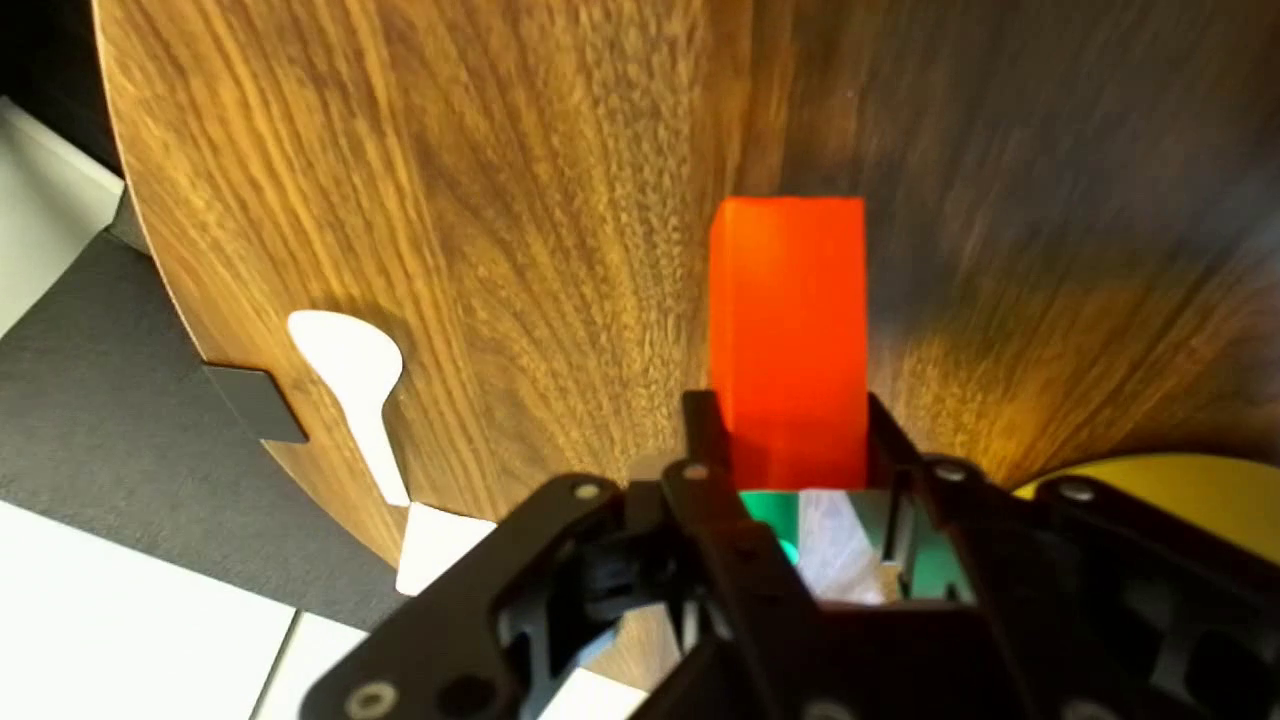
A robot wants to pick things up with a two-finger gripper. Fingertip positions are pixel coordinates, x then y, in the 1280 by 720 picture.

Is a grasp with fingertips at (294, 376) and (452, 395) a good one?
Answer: Yes

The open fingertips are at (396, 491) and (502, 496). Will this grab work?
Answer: No

